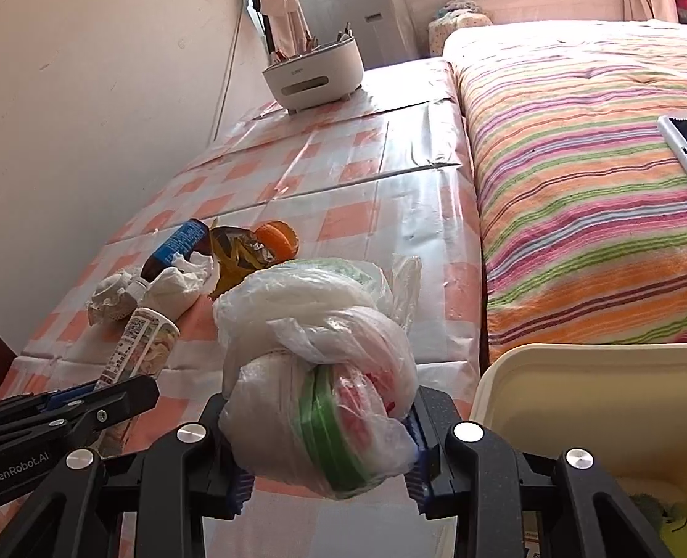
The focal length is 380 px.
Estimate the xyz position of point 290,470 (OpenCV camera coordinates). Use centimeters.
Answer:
(-1.1, 4.2, 7.5)

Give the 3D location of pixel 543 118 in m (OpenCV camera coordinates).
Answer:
(0.247, -0.194, 0.388)

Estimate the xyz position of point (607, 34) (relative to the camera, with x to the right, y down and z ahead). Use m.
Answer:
(0.728, -0.651, 0.679)

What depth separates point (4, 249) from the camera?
511mm

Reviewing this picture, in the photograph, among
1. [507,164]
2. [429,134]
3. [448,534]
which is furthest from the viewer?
[429,134]

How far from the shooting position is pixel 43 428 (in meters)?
0.10

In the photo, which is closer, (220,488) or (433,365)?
(220,488)

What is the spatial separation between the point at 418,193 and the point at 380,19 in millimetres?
1862

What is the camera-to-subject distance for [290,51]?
150.3 cm

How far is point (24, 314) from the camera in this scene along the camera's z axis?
548mm

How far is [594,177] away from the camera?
0.893 ft

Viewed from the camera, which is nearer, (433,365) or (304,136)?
(433,365)

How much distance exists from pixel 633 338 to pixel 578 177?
155 mm

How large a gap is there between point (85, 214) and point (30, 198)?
148 mm

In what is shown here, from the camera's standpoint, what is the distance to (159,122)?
0.91m

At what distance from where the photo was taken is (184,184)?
65.8cm

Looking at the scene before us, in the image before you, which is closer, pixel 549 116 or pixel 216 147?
pixel 549 116

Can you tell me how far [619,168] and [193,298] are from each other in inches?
16.09

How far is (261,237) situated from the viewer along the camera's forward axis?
0.990 ft

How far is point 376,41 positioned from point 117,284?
6.455 ft

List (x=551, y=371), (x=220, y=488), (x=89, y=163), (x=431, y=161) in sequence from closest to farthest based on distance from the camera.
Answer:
(x=220, y=488), (x=551, y=371), (x=431, y=161), (x=89, y=163)

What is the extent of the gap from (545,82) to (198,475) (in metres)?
0.65

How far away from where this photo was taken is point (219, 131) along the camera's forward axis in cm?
116.0
